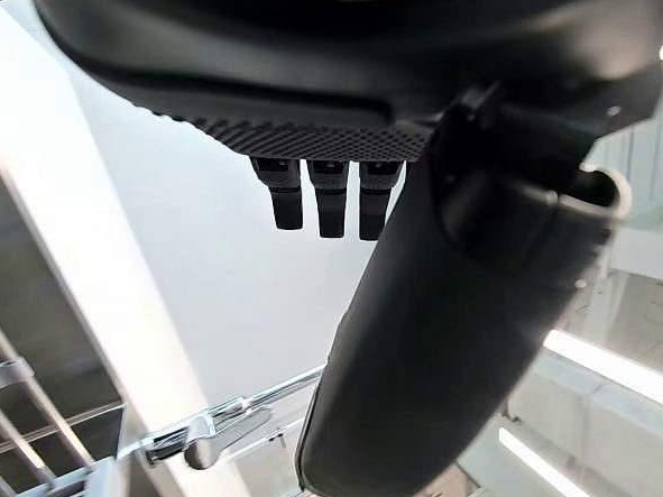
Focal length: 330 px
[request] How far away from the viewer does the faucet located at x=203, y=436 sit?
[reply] Approximately 46 centimetres.
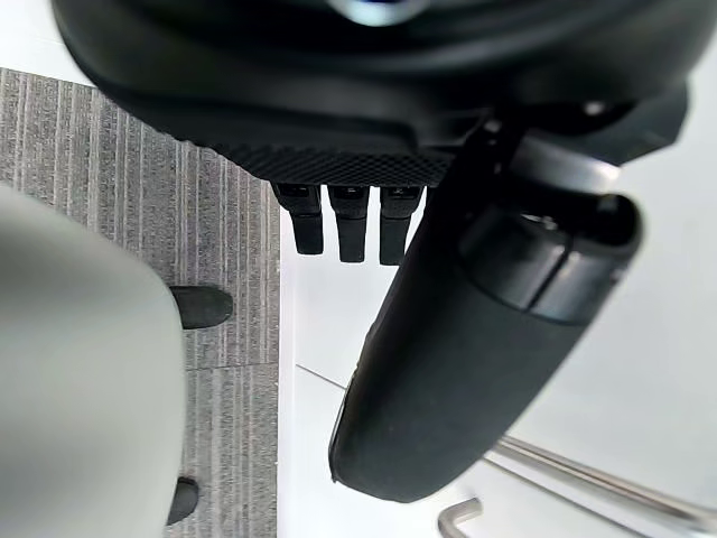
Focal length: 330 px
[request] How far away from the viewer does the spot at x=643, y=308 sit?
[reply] Approximately 13 centimetres.
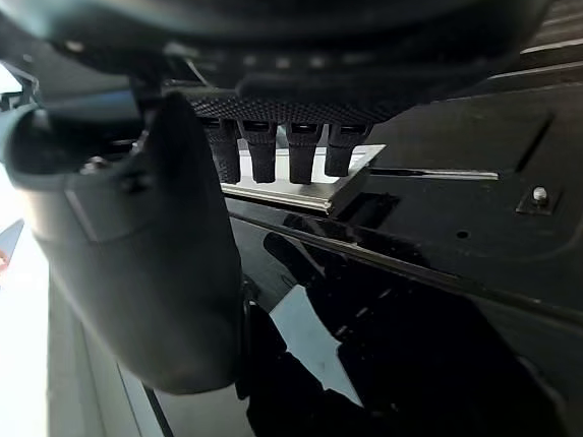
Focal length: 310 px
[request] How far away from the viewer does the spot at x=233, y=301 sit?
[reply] Approximately 7 centimetres.
